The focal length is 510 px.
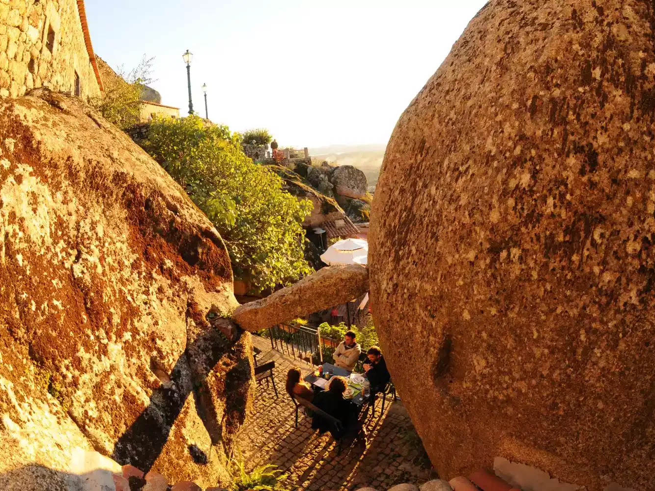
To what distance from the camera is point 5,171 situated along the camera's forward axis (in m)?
4.72

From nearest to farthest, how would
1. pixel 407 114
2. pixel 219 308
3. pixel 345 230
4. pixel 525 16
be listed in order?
pixel 525 16 < pixel 407 114 < pixel 219 308 < pixel 345 230

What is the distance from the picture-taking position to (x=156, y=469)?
17.1 feet

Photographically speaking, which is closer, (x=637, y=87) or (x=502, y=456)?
(x=637, y=87)

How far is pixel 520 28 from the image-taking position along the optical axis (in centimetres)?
422

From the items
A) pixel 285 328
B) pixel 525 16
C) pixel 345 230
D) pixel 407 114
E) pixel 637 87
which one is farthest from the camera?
pixel 345 230

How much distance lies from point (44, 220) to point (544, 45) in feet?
15.6

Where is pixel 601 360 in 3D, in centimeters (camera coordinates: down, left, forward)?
(80, -190, 361)

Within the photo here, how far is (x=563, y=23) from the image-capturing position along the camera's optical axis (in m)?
3.92

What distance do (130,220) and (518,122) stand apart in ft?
14.6

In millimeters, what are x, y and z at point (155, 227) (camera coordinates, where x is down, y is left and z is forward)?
(-233, 2172, 6433)

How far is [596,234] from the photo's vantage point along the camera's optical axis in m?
3.55

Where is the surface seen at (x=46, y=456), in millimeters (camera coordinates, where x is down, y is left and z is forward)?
(1569, 2086, 3772)

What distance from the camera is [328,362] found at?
10.5 metres

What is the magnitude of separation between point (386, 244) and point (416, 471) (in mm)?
3415

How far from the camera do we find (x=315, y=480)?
22.4 feet

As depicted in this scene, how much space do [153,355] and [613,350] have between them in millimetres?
4532

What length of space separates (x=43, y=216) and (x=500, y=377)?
4.46 m

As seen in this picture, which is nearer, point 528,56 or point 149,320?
point 528,56

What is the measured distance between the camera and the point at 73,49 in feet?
32.3

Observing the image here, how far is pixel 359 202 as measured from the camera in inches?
1118

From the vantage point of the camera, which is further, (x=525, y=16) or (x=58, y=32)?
(x=58, y=32)

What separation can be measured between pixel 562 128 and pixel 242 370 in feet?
16.4
